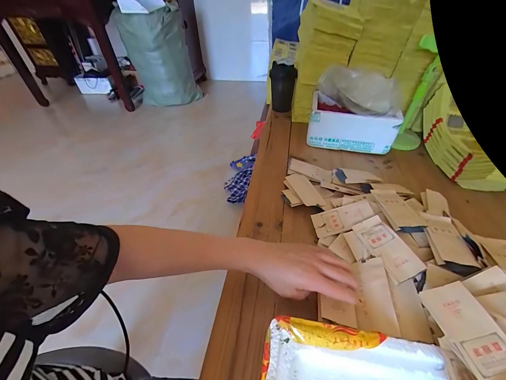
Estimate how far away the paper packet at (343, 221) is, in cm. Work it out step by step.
Edge pixels: (314, 227), (372, 210)
Real size ≈ 11.7 cm
Apparent size = √((372 − 314)² + (227 − 210)²) = 60 px
Focal length ≈ 230 px
Depth = focal length × real size ÷ apparent size = 230 × 11.7 ÷ 60 = 44.9 cm
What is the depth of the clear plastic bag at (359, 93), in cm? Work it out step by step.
Edge pixels: (316, 84), (402, 101)
Real size ≈ 22.1 cm
Apparent size = √((402 − 316)² + (101 − 84)²) = 88 px
Depth = focal length × real size ÷ apparent size = 230 × 22.1 ÷ 88 = 57.8 cm
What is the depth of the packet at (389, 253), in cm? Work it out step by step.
Edge pixels: (364, 220), (412, 277)
Real size ≈ 12.3 cm
Apparent size = √((412 − 364)² + (277 − 220)²) = 75 px
Depth = focal length × real size ÷ apparent size = 230 × 12.3 ÷ 75 = 37.7 cm
